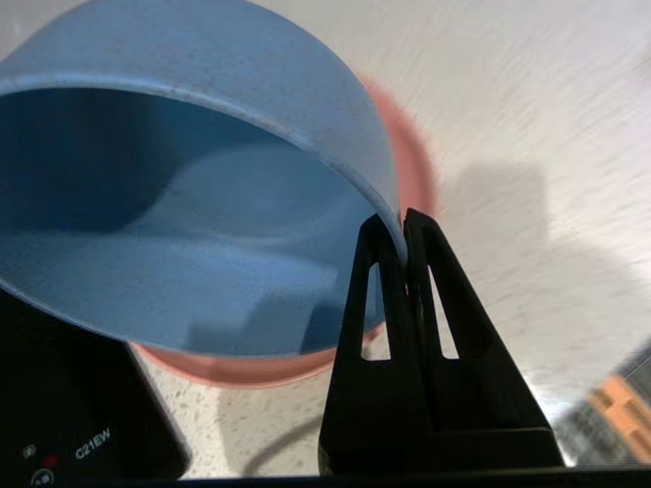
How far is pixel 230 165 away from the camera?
178mm

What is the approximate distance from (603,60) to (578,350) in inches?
7.71

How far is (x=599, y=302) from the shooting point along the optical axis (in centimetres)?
23.6

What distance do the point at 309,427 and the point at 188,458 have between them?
0.070m

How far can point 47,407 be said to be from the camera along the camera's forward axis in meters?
0.268

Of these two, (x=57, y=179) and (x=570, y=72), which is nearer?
(x=57, y=179)

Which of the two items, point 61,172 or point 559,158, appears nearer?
point 61,172

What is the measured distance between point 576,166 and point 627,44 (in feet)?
0.333

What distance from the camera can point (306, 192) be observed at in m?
0.176

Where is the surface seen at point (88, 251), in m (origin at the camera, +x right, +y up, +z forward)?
(-0.084, -0.003, 0.164)

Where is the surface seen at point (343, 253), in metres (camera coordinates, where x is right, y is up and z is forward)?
(0.007, -0.004, 0.171)

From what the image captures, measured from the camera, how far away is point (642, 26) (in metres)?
0.285

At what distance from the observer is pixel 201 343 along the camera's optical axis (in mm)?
171

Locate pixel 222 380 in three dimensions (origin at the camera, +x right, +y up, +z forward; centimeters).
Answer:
(-5.3, -7.0, 23.2)

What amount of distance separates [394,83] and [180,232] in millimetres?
193

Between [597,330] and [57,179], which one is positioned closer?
[57,179]

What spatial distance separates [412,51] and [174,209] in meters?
0.214

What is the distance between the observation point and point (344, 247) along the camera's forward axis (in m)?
0.171

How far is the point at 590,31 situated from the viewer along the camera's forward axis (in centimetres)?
29.1

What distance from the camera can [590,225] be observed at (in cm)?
25.1

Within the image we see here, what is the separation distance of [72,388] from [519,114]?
323 millimetres
